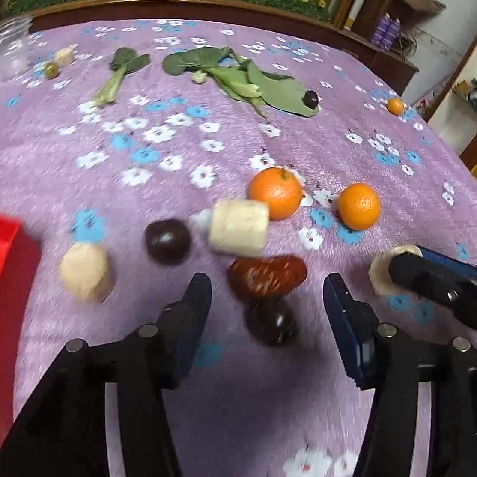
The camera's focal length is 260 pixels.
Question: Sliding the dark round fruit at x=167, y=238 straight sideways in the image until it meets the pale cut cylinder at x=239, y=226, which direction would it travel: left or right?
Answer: right

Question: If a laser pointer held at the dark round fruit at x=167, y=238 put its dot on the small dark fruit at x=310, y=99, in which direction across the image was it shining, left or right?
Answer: right

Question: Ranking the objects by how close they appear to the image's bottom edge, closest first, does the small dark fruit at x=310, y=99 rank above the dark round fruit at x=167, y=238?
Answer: no

